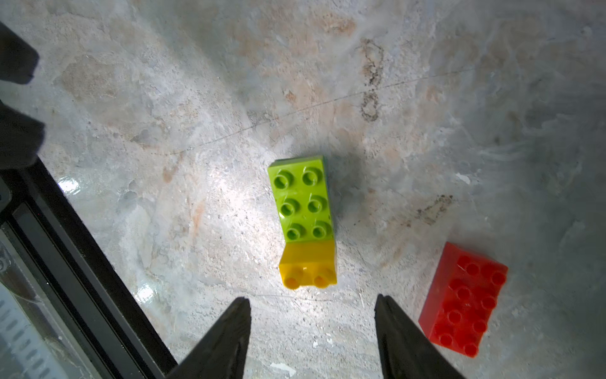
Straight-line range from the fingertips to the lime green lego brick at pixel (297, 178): six centimetres.
